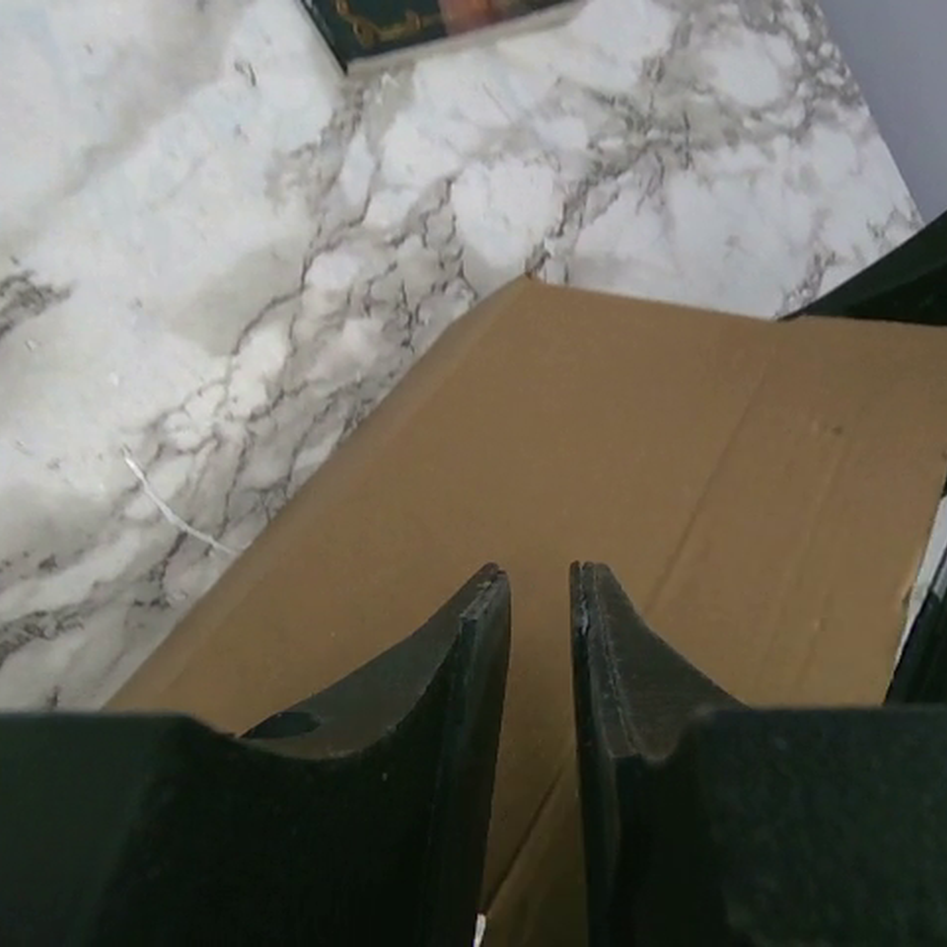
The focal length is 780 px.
What's the distance from my viewpoint to the dark book (mm)? No need to be exact. Spell it out.

two hundred eighty-eight millimetres

tcp to the cardboard at pixel (x=752, y=468) along the approach axis, how far
Give it in mm. No need to be exact. Spell it out.

forty-five millimetres

The cardboard at pixel (x=752, y=468) is on the left or the right of the end effector?

right

How far should the hand move laterally to line up with the dark book (mm)? No need to be exact. Spell it out.

left by seventy millimetres

